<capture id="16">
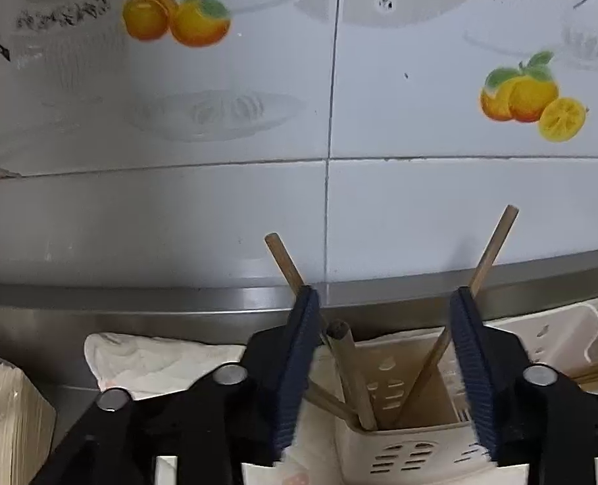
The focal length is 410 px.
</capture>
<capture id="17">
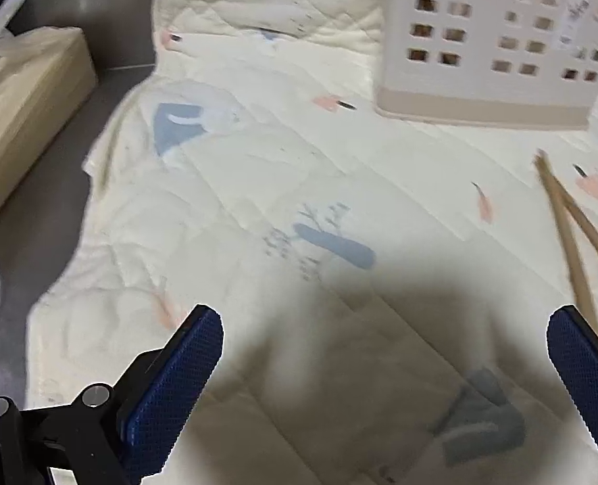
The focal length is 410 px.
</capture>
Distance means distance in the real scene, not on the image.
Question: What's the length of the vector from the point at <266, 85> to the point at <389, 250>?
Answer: 18.0 centimetres.

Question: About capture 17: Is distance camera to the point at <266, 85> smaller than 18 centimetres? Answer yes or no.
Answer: No.

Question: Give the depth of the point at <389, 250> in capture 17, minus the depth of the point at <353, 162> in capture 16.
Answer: -5.2 centimetres.

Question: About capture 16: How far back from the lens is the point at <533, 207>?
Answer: 29.6 centimetres.

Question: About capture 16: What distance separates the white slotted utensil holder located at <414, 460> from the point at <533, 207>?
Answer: 22.3 centimetres.

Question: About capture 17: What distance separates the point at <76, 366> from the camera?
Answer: 16.7 centimetres.

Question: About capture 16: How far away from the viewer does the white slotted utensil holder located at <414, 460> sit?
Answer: 23.7 centimetres.

